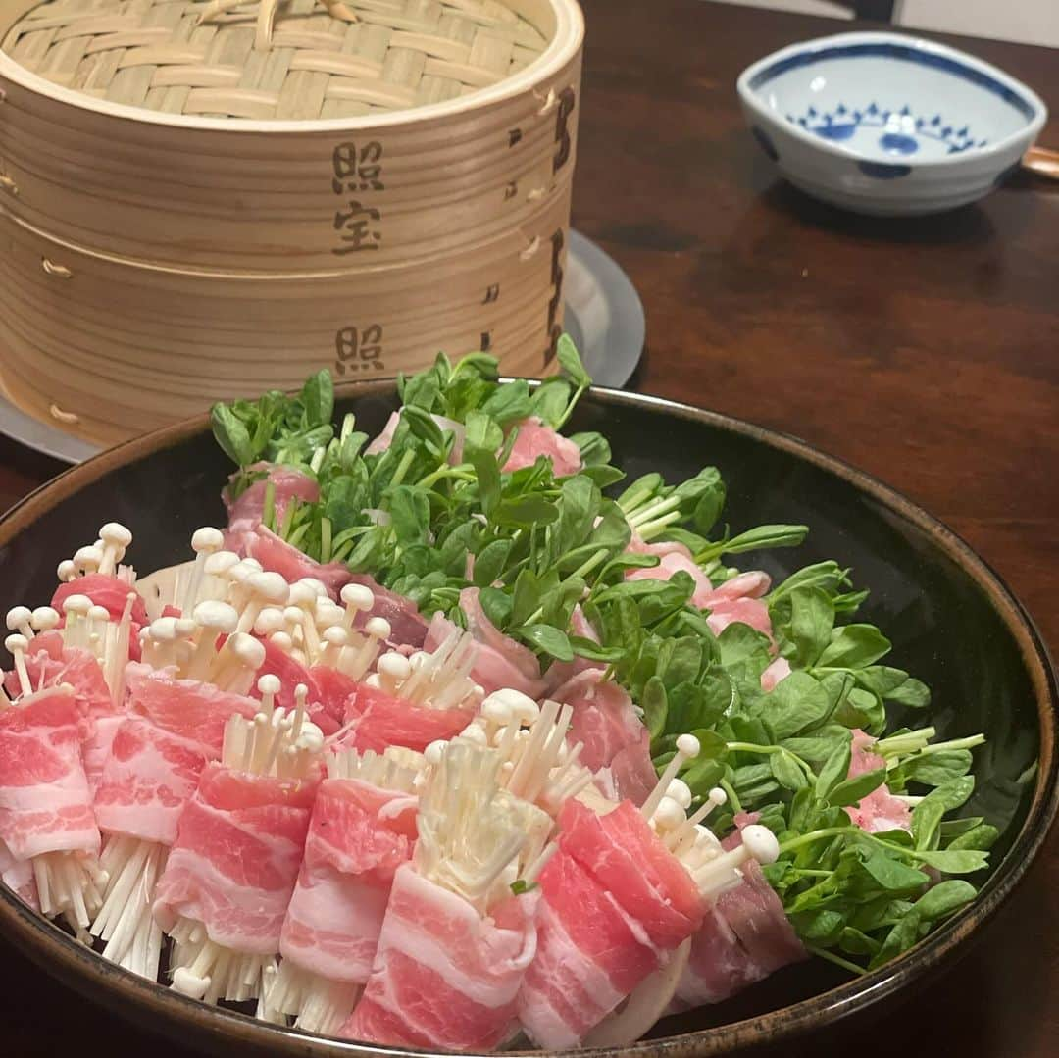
For my lab report, what is the width of the raw pork belly at pixel <604, 922> in centimetres? Roughly is fine.
3 cm
What's the camera depth reading for the blue and white dish at pixel <887, 122> in centimetres? Roughly is fine.
93 cm
Measure the blue and white dish at pixel <887, 122> for me, longest side. [centimetres] Roughly is fine.
13 cm
